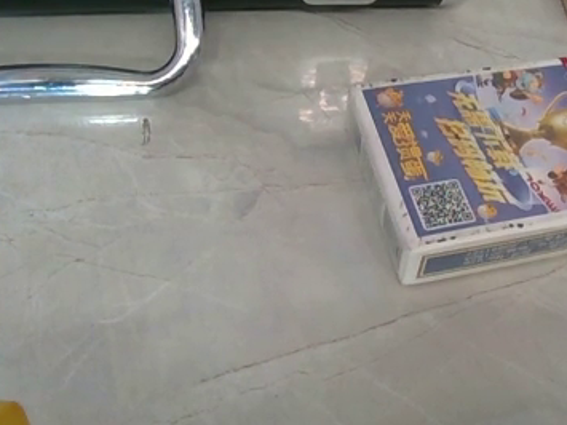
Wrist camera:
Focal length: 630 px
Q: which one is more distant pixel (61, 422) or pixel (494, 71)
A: The more distant is pixel (494, 71).
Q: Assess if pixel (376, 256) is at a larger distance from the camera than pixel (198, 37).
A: no
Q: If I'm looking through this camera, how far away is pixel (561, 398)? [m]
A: Pixel (561, 398) sits about 0.145 m away.
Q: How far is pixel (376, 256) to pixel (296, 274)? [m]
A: Estimated: 0.022 m.
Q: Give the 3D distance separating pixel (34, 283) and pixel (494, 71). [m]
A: approx 0.142 m
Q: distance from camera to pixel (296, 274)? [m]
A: 0.166 m or so.
